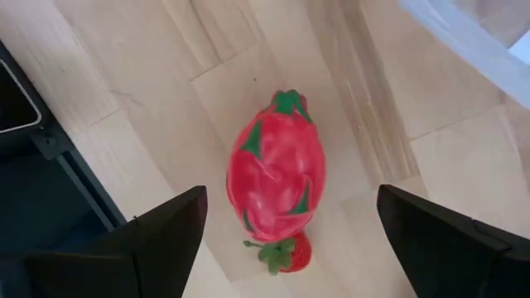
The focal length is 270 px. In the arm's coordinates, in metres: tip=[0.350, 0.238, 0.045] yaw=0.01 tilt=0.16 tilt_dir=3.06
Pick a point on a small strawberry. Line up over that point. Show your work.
Small strawberry: at (286, 252)
Going straight down, the gripper lands at: (292, 195)
Error right in the picture ≈ -0.004 m
Error up in the picture ≈ -0.052 m
Picture right, in the arm's axes = (cos(yaw), sin(yaw)) = (cos(0.01), sin(0.01)) = (1.000, 0.010)
Picture up, in the arm's axes = (-sin(yaw), cos(yaw)) = (-0.010, 1.000)
Move = error right × picture right + error up × picture up = -0.004 × (1.000, 0.010) + (-0.052) × (-0.010, 1.000) = (-0.003, -0.052) m
New position = tip + move = (0.350, 0.238) + (-0.003, -0.052) = (0.347, 0.186) m
Distance to move = √((-0.003)² + (-0.052)²) = 0.052 m
Lined up already (within 0.02 m)? 0.052 ≥ 0.02, so no
